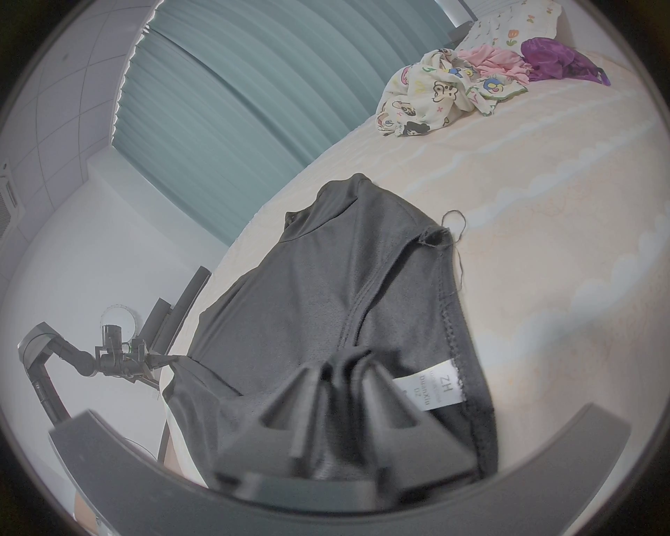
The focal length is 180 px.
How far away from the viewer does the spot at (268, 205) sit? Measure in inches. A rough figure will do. 43 inches
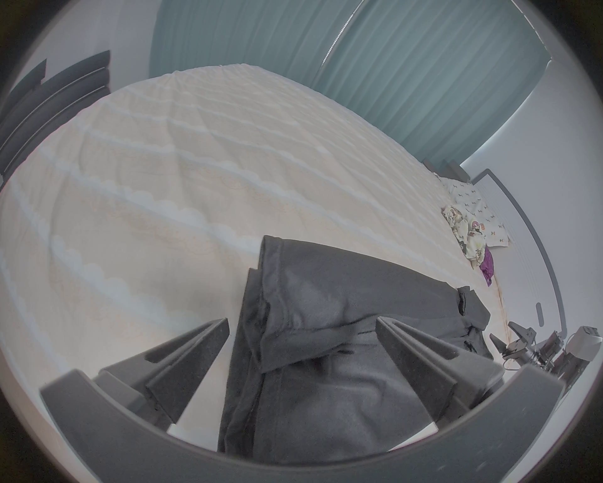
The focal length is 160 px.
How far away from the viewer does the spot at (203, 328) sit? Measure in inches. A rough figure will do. 3 inches
